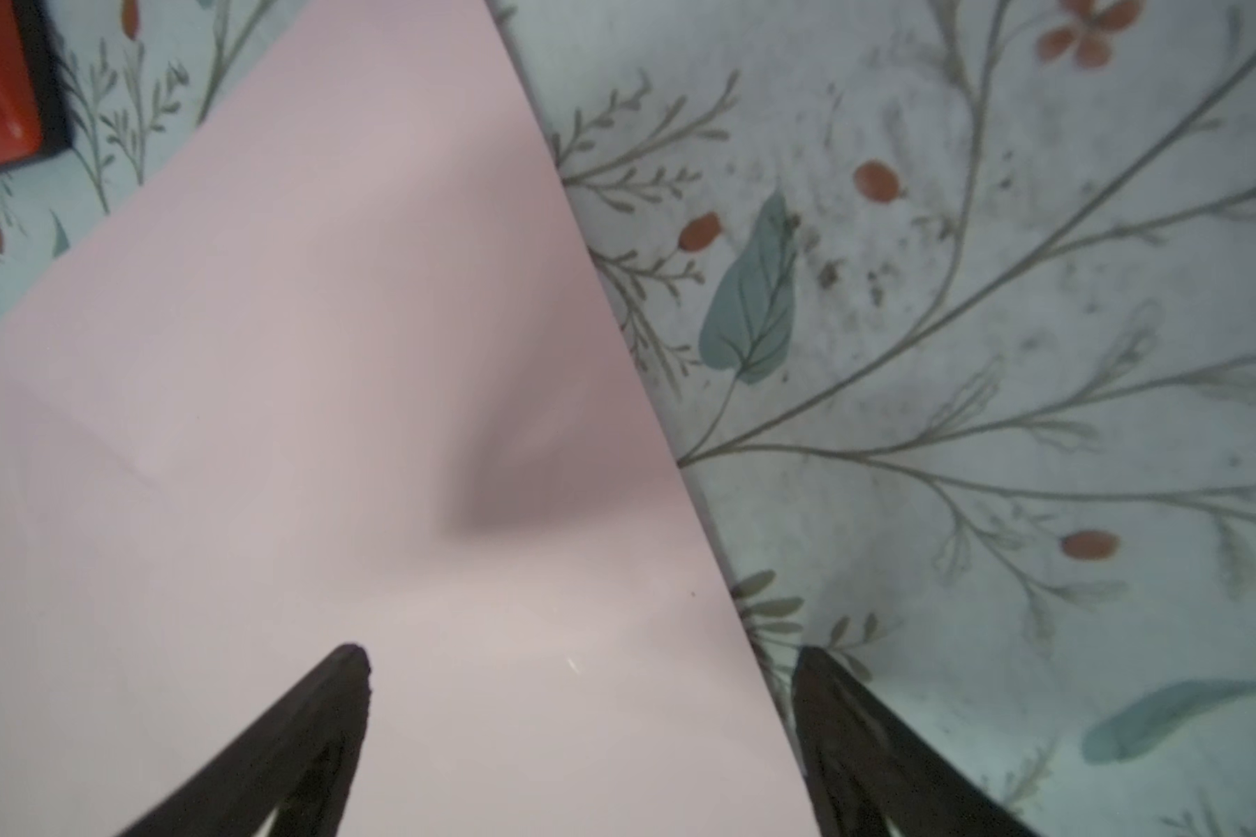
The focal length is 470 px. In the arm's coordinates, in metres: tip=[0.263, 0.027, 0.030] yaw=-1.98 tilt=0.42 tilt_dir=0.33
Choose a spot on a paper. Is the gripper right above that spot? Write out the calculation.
Paper: at (299, 428)
Where the gripper would land: (601, 616)
Gap right in the image ≈ -0.083 m
Gap up in the image ≈ 0.040 m
Image right, in the arm's axes = (cos(yaw), sin(yaw)) = (cos(-1.98), sin(-1.98)) = (-0.398, -0.917)
Image up, in the arm's axes = (-sin(yaw), cos(yaw)) = (0.917, -0.398)
Move = gap right × image right + gap up × image up = -0.083 × (-0.398, -0.917) + 0.040 × (0.917, -0.398) = (0.070, 0.060) m
Target = tip + move = (0.263, 0.027) + (0.070, 0.060) = (0.333, 0.087) m
Distance to move = √(0.070² + 0.060²) = 0.092 m
Lined up (within 0.02 m)? 0.092 ≥ 0.02, so no
